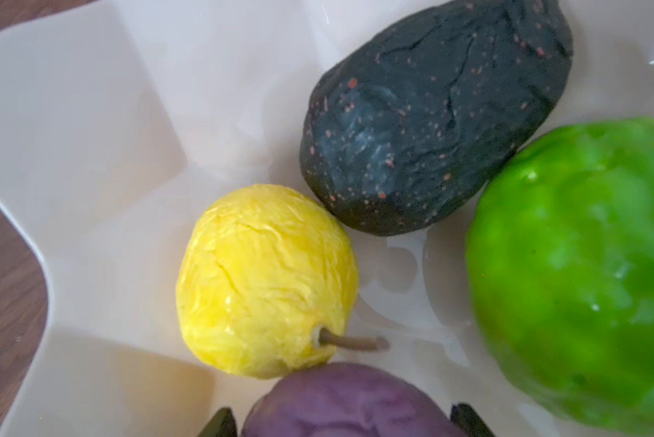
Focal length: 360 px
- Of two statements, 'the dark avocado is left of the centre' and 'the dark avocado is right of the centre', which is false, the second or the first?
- The first
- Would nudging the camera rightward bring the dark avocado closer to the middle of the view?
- Yes
